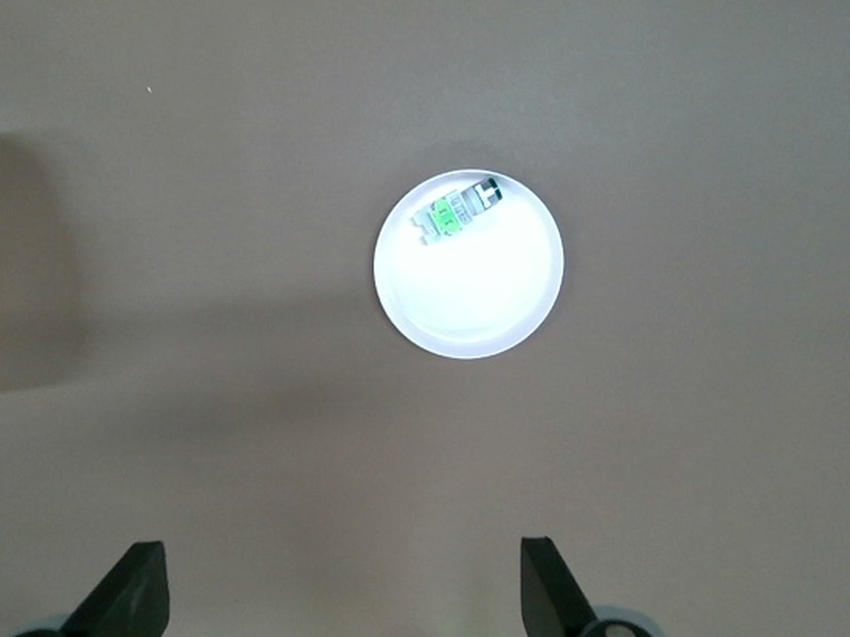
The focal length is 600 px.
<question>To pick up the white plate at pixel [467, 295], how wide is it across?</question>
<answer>From the image, the width of the white plate at pixel [467, 295] is estimated at 18.3 centimeters.</answer>
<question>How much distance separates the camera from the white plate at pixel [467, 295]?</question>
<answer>Seen from the camera, the white plate at pixel [467, 295] lies at a depth of 60.5 centimeters.</answer>
